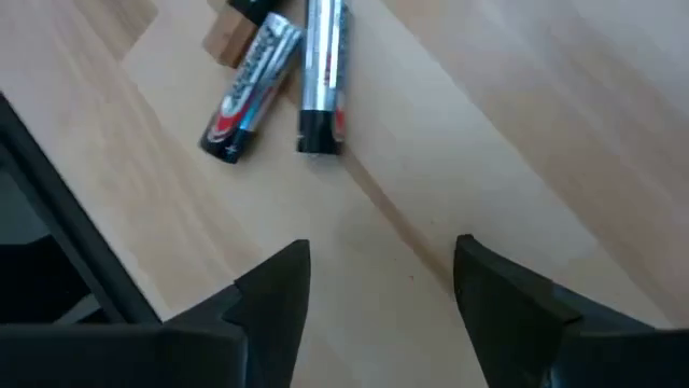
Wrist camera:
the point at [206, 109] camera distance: 0.119 m
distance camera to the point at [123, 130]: 0.129 m
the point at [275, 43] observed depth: 0.100 m
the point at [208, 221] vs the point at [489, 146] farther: The point at [208, 221]
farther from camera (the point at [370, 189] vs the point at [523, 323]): The point at [370, 189]
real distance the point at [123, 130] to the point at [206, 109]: 0.036 m
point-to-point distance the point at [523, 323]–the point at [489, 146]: 0.049 m
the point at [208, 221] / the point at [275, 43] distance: 0.064 m
